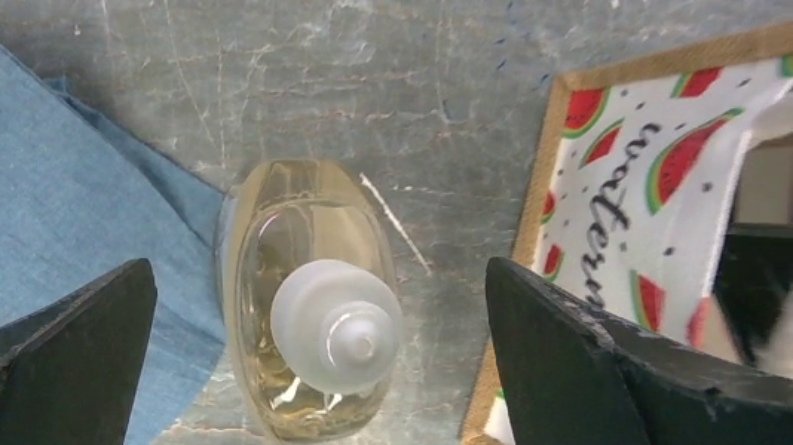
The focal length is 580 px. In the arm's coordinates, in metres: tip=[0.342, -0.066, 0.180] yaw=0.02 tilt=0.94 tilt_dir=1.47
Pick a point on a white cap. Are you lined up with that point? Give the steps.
White cap: at (336, 313)
Going straight down, the gripper lands at: (317, 272)
Gap right in the picture ≈ 0.002 m
Gap up in the picture ≈ -0.008 m
Picture right, in the arm's axes = (cos(yaw), sin(yaw)) = (cos(0.02), sin(0.02)) = (1.000, 0.020)
Picture up, in the arm's axes = (-sin(yaw), cos(yaw)) = (-0.020, 1.000)
Move = gap right × picture right + gap up × picture up = 0.002 × (1.000, 0.020) + (-0.008) × (-0.020, 1.000) = (0.002, -0.008) m
Goal = tip + move = (0.342, -0.066) + (0.002, -0.008) = (0.344, -0.074) m
Length of the move = √(0.002² + (-0.008)²) = 0.008 m
Lined up (within 0.02 m)? 0.008 < 0.02, so yes
